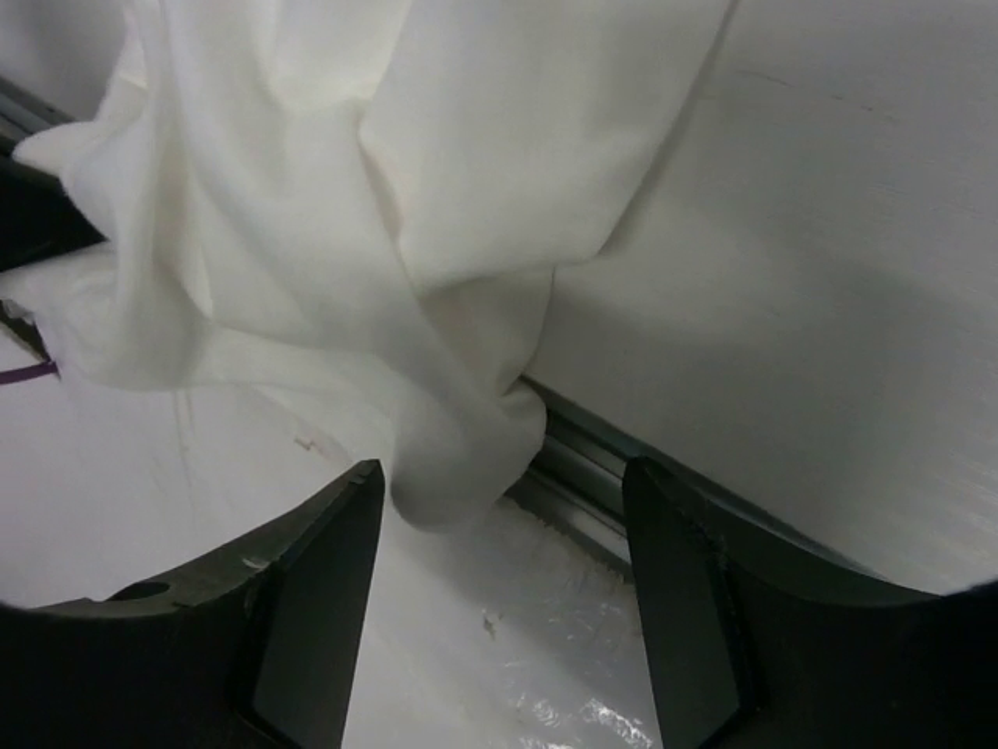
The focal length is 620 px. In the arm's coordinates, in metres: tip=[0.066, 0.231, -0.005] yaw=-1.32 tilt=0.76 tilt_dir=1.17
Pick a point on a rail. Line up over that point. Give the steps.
Rail: at (585, 461)
Spot straight below the gripper: (498, 474)
Gap right in the image ≈ 0.018 m
Gap up in the image ≈ 0.005 m
Image right, in the arm's axes = (cos(yaw), sin(yaw)) = (cos(-1.32), sin(-1.32)) = (0.248, -0.969)
Image up, in the arm's axes = (-sin(yaw), cos(yaw)) = (0.969, 0.248)
Move = gap right * image right + gap up * image up = 0.018 * (0.248, -0.969) + 0.005 * (0.969, 0.248) = (0.009, -0.016) m
Goal = tip + move = (0.066, 0.231) + (0.009, -0.016) = (0.075, 0.215) m
Length of the move = sqrt(0.009^2 + (-0.016)^2) = 0.018 m
Lined up before the move (within 0.02 m)? 0.018 < 0.02, so yes
